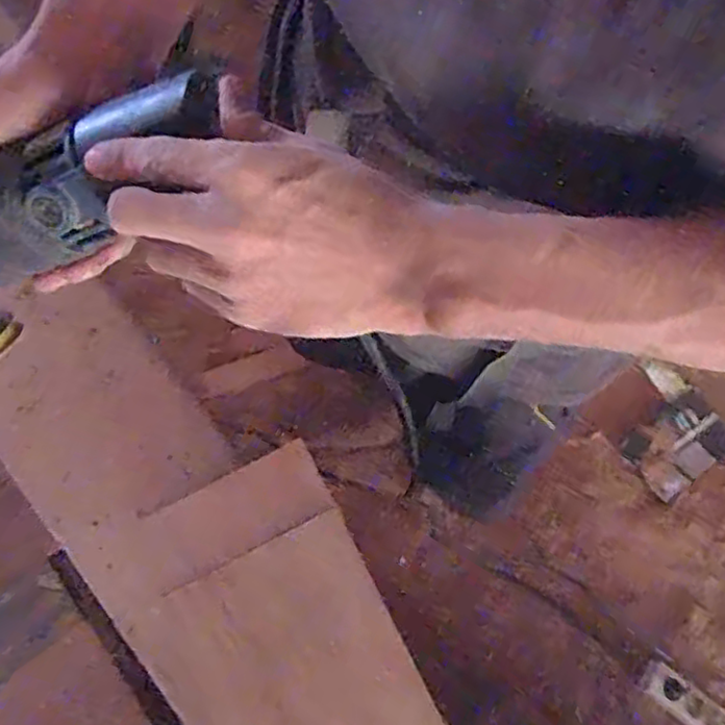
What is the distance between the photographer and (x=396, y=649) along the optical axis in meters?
0.475

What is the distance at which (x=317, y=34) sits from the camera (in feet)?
1.023

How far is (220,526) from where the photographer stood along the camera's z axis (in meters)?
0.485

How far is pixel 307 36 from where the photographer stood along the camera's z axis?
0.312m

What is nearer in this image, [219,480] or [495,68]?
[495,68]

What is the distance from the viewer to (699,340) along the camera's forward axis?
0.885 ft

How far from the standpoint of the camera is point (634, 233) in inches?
10.37

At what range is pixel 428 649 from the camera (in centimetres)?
47.5

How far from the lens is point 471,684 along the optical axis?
464 millimetres

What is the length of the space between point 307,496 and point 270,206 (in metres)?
0.273

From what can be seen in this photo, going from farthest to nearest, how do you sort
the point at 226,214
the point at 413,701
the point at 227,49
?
1. the point at 413,701
2. the point at 227,49
3. the point at 226,214

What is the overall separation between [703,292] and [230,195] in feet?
0.594

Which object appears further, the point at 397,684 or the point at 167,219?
the point at 397,684

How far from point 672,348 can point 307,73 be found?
194 millimetres

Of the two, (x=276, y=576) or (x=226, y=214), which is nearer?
(x=226, y=214)

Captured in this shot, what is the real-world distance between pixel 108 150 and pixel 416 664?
36.9 cm

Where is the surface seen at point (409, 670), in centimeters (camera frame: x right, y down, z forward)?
(3.2, 20.6, 47.2)

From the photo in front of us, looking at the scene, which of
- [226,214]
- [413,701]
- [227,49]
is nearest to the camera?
[226,214]

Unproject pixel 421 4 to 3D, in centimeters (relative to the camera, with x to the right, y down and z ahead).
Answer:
(2.3, -13.8, 27.1)

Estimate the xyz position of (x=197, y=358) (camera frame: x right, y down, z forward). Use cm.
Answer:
(-12.2, -0.3, 52.1)

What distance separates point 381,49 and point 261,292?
115mm

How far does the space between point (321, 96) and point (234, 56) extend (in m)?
0.042

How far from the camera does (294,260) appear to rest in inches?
10.78
